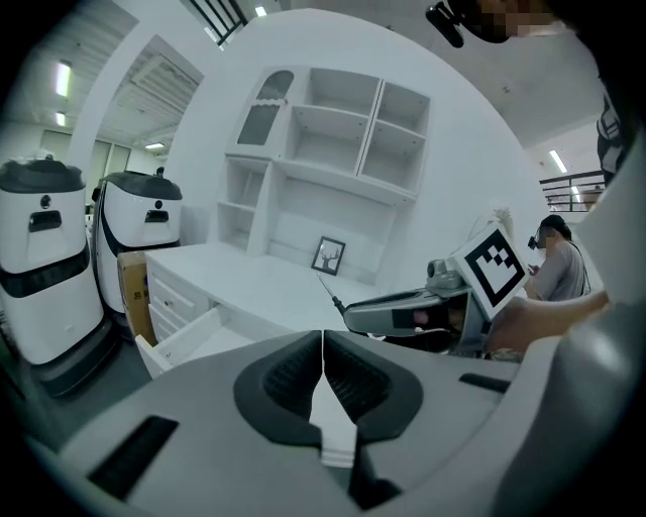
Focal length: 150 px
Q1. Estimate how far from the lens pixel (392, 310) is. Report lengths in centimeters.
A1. About 12.6 centimeters.

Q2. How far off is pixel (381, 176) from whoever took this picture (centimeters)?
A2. Pixel (381, 176) sits about 83.7 centimeters away.

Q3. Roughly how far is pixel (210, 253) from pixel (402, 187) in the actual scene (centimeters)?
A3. approx 112.3 centimeters

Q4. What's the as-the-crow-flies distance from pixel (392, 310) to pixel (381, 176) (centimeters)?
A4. Approximately 94.1 centimeters.

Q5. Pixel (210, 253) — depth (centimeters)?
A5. Pixel (210, 253) sits about 65.3 centimeters away.

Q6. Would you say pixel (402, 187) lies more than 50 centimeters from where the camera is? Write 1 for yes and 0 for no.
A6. 1

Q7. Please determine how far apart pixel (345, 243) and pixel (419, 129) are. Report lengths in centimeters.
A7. 84.5 centimeters or so.

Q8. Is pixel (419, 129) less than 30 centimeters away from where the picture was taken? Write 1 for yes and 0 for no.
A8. 0

